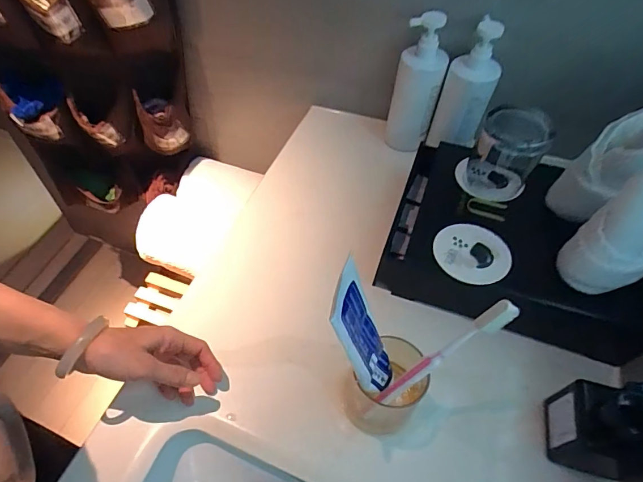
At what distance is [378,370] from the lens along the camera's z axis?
1.281 feet

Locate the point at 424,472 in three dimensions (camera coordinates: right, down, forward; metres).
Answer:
(0.103, 0.235, 0.409)

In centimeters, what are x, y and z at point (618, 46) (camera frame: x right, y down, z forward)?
(35.9, -23.4, 56.4)

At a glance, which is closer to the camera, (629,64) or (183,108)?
(629,64)

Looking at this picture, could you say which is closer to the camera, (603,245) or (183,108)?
(603,245)

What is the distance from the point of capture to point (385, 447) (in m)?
0.42

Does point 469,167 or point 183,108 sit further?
point 183,108

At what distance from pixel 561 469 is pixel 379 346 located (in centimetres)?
22.4

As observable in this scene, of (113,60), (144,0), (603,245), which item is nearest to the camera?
(603,245)

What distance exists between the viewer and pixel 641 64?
22.57 inches

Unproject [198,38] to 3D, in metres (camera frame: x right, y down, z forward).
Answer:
(-0.225, -0.362, 0.753)

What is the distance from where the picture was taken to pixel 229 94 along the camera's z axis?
0.85 meters

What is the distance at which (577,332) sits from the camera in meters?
0.48

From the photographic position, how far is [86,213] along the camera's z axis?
156.6 cm

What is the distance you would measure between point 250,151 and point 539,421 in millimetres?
754

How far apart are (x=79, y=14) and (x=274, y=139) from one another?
415 millimetres

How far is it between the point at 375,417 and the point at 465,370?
0.12m

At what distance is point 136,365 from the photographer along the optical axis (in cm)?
35.4

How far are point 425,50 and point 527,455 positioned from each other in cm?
51.4

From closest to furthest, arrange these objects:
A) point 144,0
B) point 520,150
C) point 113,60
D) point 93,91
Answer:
1. point 520,150
2. point 144,0
3. point 113,60
4. point 93,91

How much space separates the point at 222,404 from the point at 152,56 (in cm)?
63.2

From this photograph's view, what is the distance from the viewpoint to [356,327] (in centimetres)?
32.2

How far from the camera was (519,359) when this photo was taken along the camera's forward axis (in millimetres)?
479
